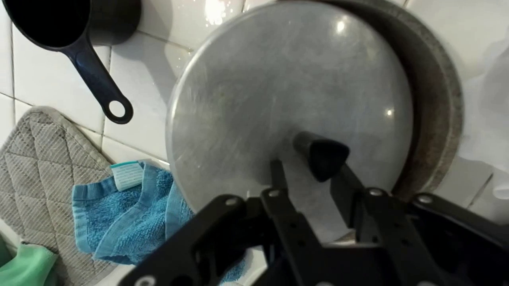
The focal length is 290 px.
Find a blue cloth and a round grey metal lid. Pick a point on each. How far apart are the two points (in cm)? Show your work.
Blue cloth: pixel (128, 219), depth ~ 26.9 cm
Round grey metal lid: pixel (294, 72), depth ~ 16.1 cm
Difference across the image ~ 17.7 cm
Depth difference = 26.9 - 16.1 = 10.8 cm
Total distance = sqrt(difference across the image**2 + depth difference**2) = sqrt(17.7**2 + 10.8**2) = 20.7 cm
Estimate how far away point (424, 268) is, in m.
0.08
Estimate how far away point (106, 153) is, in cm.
30.6
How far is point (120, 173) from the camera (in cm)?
28.9
